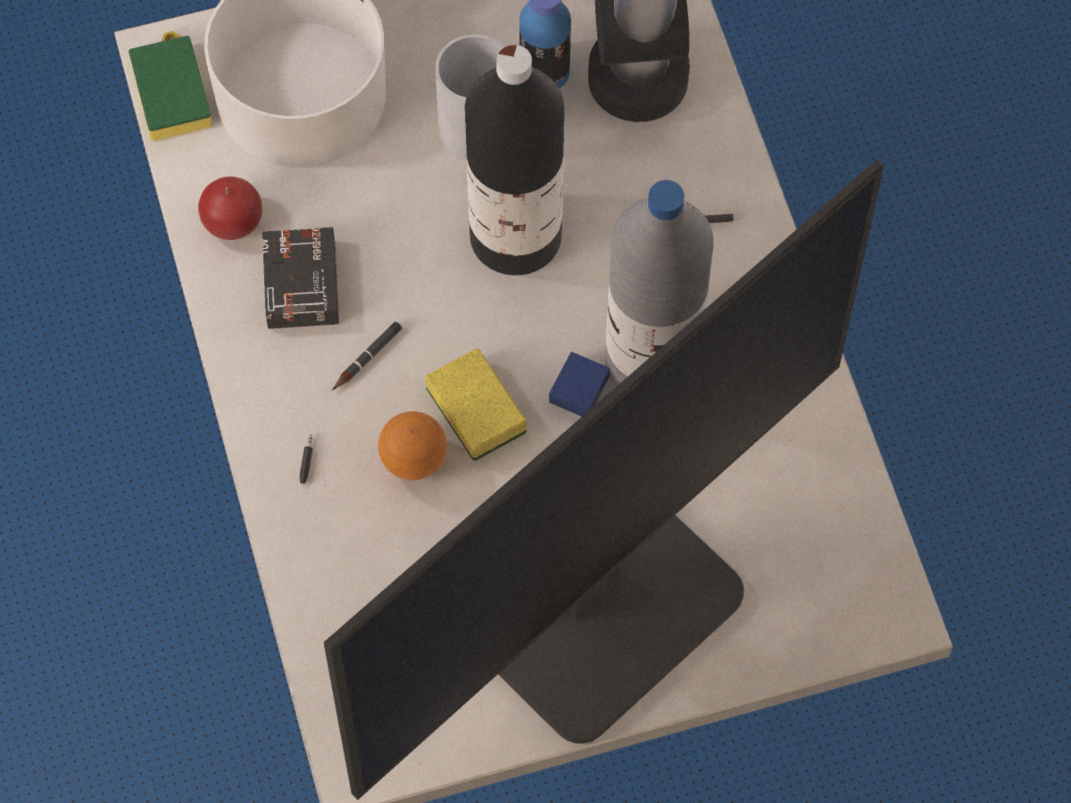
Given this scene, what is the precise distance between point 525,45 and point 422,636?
743 millimetres

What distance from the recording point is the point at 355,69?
281.1 cm

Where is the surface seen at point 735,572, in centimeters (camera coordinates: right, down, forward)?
(18.0, 15.3, 258.0)

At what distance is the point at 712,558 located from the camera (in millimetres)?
2584

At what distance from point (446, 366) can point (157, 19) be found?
1.188 m

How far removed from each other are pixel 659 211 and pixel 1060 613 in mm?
1129

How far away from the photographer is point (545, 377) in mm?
2672

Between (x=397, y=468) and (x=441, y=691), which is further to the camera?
(x=397, y=468)

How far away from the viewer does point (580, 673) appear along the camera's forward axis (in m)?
2.537

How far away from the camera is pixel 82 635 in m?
3.309

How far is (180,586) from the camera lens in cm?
333.6

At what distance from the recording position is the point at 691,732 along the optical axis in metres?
3.261

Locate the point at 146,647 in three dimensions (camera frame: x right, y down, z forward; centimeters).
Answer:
(-44.7, 28.3, 330.3)

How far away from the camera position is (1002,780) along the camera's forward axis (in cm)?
323.7

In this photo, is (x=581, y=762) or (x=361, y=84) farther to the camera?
(x=581, y=762)

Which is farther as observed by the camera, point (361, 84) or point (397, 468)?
point (361, 84)

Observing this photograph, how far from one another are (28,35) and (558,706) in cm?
150.7
